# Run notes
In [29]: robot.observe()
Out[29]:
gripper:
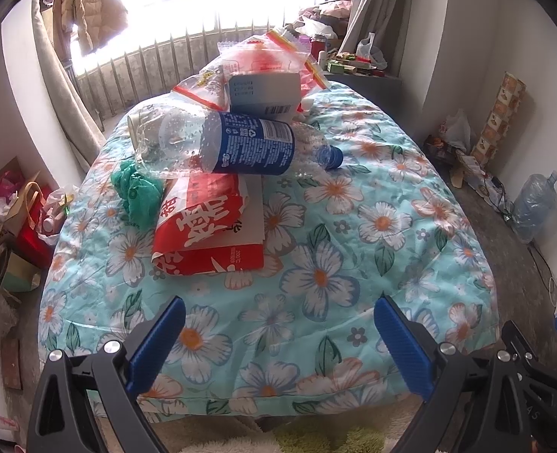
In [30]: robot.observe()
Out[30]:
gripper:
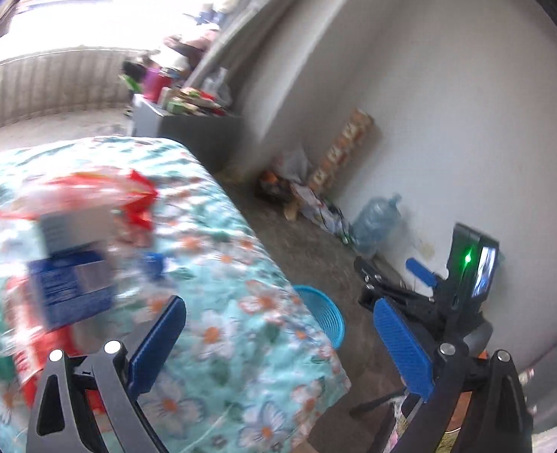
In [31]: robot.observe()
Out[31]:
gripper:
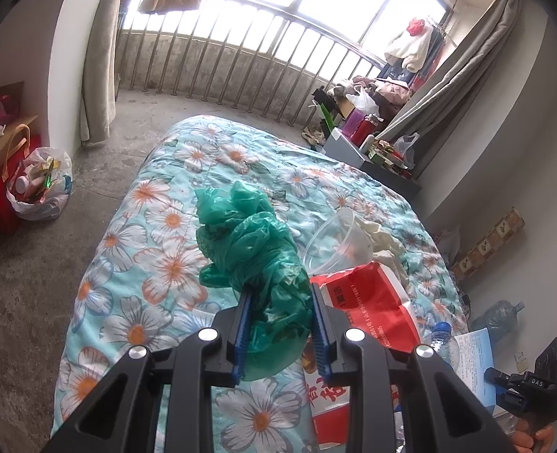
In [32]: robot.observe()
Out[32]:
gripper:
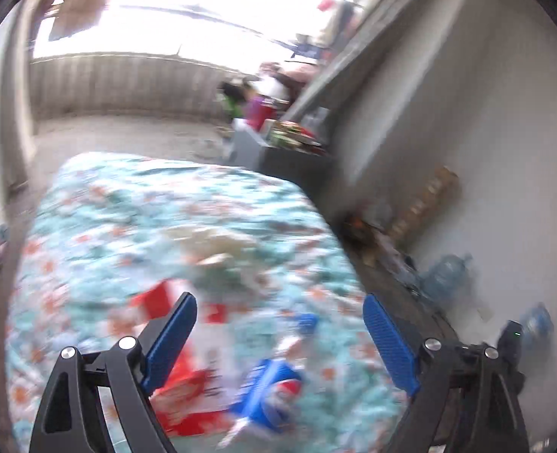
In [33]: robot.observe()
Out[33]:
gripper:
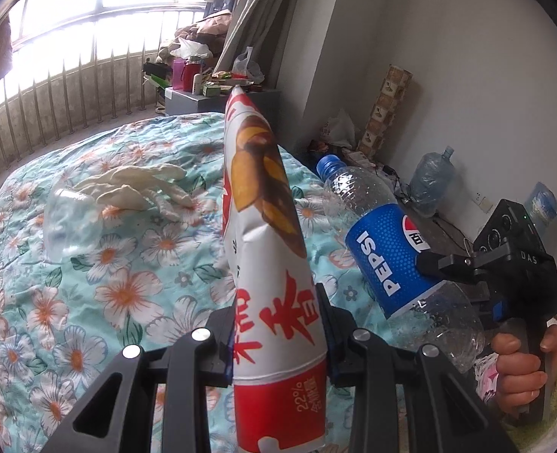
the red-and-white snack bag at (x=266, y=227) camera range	84 millimetres
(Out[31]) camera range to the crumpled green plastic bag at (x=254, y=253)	115 millimetres
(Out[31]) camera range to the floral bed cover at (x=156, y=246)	216 millimetres
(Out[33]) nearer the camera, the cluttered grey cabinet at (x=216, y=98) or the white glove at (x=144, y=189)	the white glove
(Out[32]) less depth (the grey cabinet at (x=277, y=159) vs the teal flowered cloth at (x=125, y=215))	the teal flowered cloth
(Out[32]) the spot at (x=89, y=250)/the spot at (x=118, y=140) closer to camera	the spot at (x=89, y=250)
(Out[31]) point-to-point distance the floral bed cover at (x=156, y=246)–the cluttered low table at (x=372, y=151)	1187 millimetres
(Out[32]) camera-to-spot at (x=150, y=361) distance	63 millimetres
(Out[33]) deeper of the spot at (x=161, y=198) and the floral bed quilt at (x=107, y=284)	the spot at (x=161, y=198)
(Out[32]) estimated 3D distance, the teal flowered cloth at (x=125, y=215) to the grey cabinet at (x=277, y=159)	957 millimetres
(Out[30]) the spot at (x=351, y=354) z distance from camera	908 millimetres
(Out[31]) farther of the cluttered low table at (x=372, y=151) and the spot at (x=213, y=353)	the cluttered low table at (x=372, y=151)
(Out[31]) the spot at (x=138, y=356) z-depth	58 millimetres
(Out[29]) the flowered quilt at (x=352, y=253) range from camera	225 millimetres
